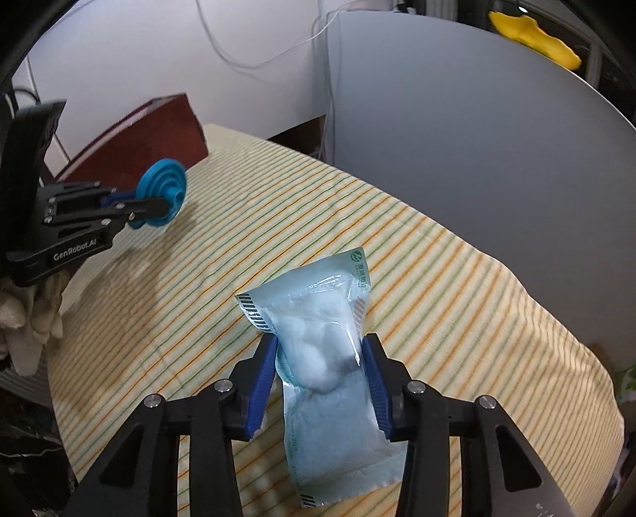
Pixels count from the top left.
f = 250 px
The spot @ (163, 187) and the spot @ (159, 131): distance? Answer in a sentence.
The straight-line distance between the spot @ (163, 187) and the spot @ (159, 131) is 4.7 inches.
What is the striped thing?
It is a striped cloth covering a table.
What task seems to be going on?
A two-armed robot seems to be picking up a sealed plastic pouch from a table.
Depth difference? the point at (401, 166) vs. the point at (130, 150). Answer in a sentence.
The depth offset of the point at (401, 166) relative to the point at (130, 150) is 14.0 inches.
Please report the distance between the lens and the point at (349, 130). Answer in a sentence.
The point at (349, 130) appears at a camera distance of 22.8 inches.
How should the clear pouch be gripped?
Gently, without tearing it
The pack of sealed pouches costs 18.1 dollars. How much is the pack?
18.1 dollars
